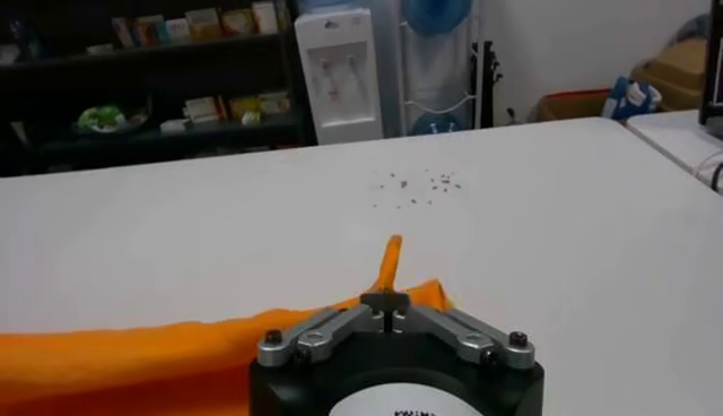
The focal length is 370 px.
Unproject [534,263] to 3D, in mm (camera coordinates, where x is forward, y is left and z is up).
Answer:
(346, -159, -51)

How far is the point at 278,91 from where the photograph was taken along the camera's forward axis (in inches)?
72.31

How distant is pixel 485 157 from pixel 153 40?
181.4 centimetres

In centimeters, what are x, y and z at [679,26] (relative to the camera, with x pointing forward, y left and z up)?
(172.0, -146.7, 85.5)

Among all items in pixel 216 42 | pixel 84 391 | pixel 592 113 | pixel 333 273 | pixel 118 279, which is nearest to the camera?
pixel 84 391

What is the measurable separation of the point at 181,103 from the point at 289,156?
1644mm

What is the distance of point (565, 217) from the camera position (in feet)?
1.294

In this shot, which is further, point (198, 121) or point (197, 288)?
point (198, 121)

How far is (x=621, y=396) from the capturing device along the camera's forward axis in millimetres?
240

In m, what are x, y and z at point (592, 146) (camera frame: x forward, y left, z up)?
(0.511, -0.316, 0.088)

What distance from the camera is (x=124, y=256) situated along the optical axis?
0.440 m

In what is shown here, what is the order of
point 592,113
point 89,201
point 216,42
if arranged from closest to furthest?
point 89,201, point 216,42, point 592,113

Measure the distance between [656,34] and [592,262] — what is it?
202.7cm

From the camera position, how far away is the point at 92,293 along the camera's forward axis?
1.284ft

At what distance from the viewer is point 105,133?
69.15 inches

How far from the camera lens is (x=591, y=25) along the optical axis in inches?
67.97

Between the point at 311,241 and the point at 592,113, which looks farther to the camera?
the point at 592,113

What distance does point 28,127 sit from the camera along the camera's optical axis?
184.4 cm

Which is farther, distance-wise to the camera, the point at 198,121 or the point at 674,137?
the point at 198,121

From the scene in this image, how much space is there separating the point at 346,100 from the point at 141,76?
43.89 inches

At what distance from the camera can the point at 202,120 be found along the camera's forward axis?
6.103 feet

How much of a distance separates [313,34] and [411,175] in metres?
1.128

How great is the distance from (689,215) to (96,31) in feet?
7.649
